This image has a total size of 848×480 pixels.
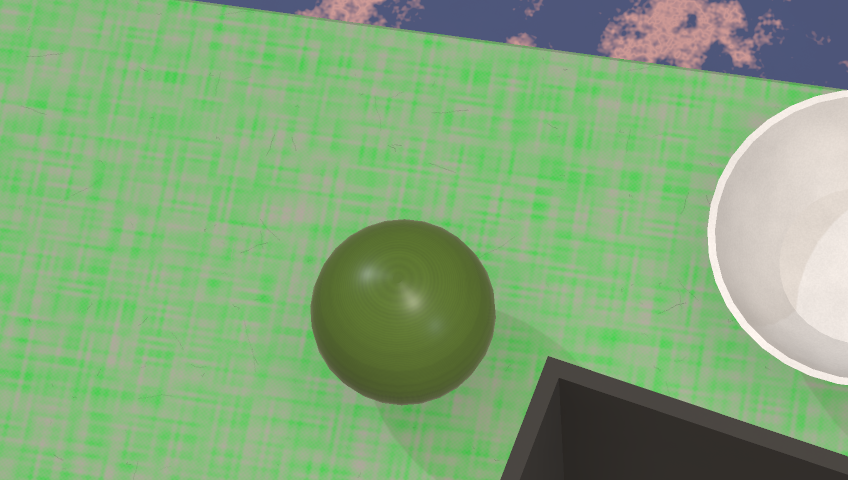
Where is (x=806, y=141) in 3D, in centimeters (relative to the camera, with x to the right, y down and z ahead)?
(15.4, -4.0, 149.1)

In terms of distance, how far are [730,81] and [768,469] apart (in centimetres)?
26.2

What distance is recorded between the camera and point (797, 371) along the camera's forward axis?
58.14 inches

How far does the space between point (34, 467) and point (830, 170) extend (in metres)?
0.341

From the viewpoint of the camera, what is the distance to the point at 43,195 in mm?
1522

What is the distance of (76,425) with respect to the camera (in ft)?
4.869

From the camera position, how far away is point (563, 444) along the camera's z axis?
1.368 meters

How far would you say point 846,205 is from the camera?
1.498m

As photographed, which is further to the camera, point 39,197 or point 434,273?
point 39,197

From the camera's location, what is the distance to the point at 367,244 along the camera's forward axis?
1.435 m

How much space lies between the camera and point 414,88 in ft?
5.024

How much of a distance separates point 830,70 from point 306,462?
2.777ft

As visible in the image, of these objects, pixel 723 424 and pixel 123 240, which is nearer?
pixel 723 424

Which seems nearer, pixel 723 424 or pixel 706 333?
pixel 723 424

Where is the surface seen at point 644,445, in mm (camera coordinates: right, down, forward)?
(79, 74, 1334)

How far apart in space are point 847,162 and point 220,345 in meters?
0.264

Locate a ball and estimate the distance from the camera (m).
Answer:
(403,312), 1.419 m

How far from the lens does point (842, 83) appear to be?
7.351 ft
